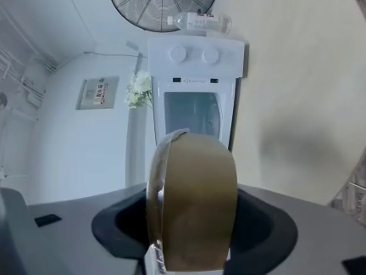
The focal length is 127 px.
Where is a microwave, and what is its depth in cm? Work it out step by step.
Pixel: (195, 85)
Edge pixels: (152, 89), (235, 92)
Span in pixels = √((235 - 152)² + (92 - 89)²) = 83 px
Actual span ≈ 23.6 cm
Depth = focal length × actual span / span in pixels = 127 × 23.6 / 83 = 36.1 cm
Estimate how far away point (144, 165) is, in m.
1.311
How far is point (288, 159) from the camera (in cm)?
19.1
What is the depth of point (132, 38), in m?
1.420
